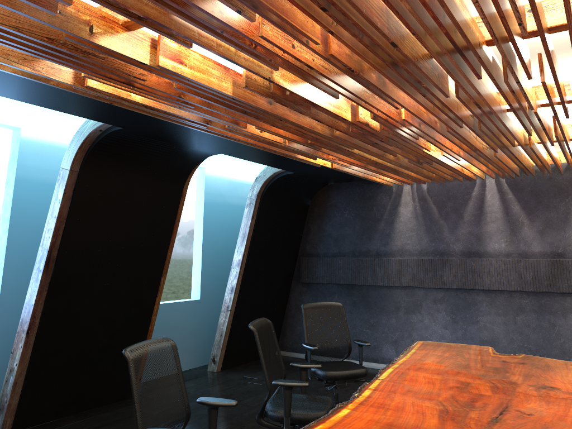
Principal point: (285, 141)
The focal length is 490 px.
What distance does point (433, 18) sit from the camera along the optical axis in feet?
7.75

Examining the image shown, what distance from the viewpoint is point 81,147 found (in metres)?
5.14

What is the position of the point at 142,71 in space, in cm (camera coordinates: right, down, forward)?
(-94, -46, 321)

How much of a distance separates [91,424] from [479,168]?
5526mm

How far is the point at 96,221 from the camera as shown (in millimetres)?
5461

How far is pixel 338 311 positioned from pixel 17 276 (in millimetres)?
3821

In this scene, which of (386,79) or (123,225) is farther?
(123,225)

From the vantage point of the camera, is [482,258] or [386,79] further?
[482,258]

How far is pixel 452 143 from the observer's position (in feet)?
17.8

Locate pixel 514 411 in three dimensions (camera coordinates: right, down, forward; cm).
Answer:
(146, 173, 314)

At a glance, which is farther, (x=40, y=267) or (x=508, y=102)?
(x=40, y=267)

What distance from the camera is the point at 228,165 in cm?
924

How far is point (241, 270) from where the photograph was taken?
777 cm

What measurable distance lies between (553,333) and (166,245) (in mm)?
5387

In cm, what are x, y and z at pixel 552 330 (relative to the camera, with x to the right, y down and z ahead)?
(366, 260, 673)

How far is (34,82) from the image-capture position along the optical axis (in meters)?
3.65

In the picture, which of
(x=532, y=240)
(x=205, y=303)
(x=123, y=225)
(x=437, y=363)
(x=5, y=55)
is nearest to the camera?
(x=5, y=55)

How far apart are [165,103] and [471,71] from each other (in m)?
2.22

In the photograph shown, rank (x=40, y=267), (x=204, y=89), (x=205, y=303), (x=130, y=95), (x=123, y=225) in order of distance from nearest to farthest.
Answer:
1. (x=204, y=89)
2. (x=130, y=95)
3. (x=40, y=267)
4. (x=123, y=225)
5. (x=205, y=303)

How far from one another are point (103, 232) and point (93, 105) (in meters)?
1.94

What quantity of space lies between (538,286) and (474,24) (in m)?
5.52

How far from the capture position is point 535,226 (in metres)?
7.08

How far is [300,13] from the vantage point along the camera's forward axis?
251 cm
